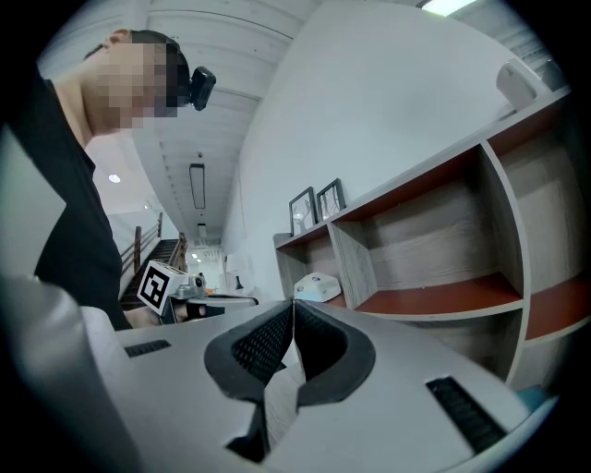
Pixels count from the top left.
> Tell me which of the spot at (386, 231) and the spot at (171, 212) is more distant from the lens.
The spot at (171, 212) lies farther out.
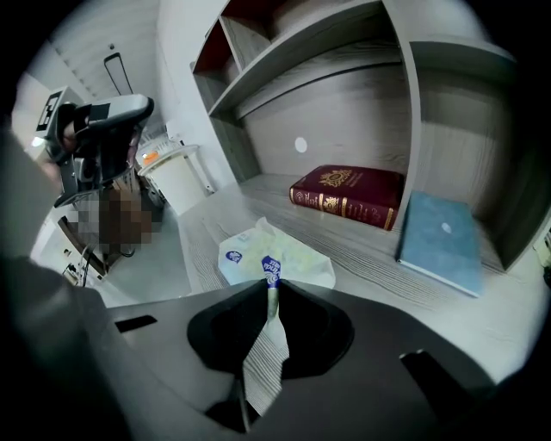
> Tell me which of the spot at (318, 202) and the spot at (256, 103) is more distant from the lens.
The spot at (256, 103) lies farther out.
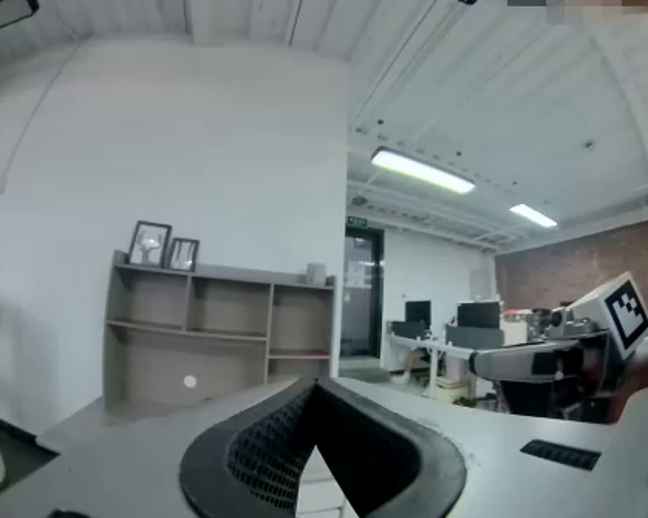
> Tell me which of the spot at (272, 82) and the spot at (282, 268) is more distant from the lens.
The spot at (272, 82) lies farther out.
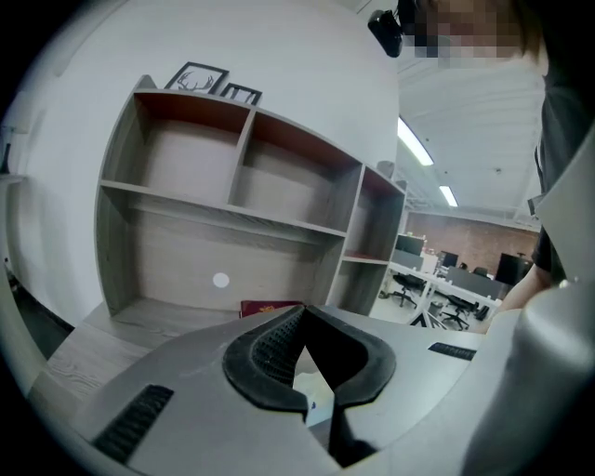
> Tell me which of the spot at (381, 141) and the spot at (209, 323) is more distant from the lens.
The spot at (381, 141) lies farther out.
